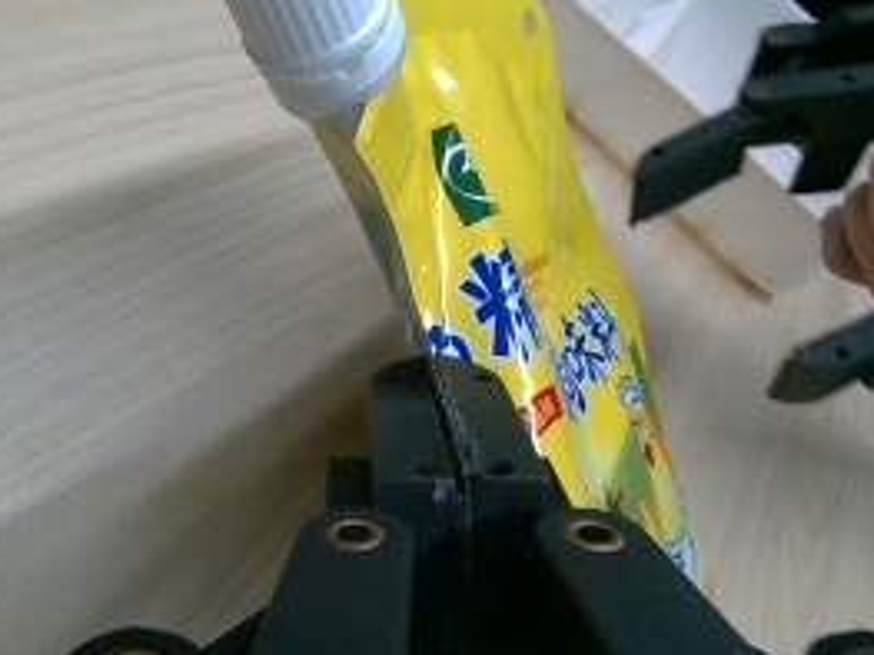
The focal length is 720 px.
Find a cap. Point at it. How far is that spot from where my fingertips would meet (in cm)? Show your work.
Where the fingertips would meet: pixel (427, 420), depth ≈ 11.4 cm
Cap: pixel (320, 31), depth ≈ 9.1 cm
Forward = object depth − fingertip depth = 9.1 − 11.4 = -2.3 cm
Right of the fingertips ≈ -1.5 cm
Down from the fingertips ≈ -5.1 cm
Distance = √(forward² + right² + down²) = √((-2.3)² + (-1.5)² + (-5.1)²) = 5.8 cm
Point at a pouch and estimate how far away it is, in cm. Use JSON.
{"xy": [526, 307], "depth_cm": 14.1}
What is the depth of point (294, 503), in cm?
18.5
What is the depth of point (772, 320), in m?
0.382
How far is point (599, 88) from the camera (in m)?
0.383
